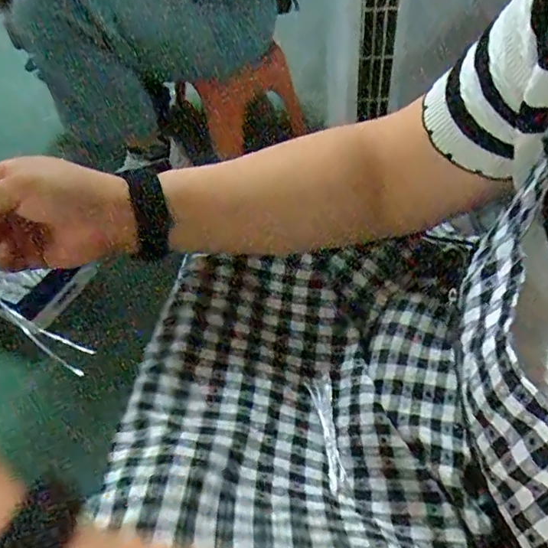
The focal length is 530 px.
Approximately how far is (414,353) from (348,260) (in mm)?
93

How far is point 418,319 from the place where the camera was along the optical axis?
0.40 m

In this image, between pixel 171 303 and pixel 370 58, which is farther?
pixel 370 58

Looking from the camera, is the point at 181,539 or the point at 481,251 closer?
the point at 181,539

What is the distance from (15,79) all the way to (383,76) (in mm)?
590

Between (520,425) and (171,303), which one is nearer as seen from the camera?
(520,425)

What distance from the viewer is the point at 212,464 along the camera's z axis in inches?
12.94

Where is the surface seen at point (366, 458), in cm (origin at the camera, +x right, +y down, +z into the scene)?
(6.3, 12.6, 35.7)

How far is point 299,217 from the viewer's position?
0.43 m

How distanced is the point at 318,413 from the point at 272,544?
0.12 m

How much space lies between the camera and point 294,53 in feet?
3.79

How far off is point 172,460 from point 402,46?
65.7cm

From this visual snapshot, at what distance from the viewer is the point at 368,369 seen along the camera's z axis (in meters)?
0.39

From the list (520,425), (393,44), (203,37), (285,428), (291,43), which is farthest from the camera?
(291,43)

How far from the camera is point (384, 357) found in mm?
388

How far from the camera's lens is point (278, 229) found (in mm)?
433

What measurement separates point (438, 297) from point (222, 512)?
0.753 feet

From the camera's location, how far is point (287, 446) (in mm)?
365

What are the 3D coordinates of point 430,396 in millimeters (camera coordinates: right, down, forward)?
(109, 85, 365)

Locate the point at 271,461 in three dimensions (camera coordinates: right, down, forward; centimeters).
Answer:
(-0.2, 12.6, 35.1)

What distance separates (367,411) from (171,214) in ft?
0.66

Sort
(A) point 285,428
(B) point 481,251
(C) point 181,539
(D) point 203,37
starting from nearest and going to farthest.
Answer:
(C) point 181,539, (B) point 481,251, (A) point 285,428, (D) point 203,37

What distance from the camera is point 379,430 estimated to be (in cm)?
35.5
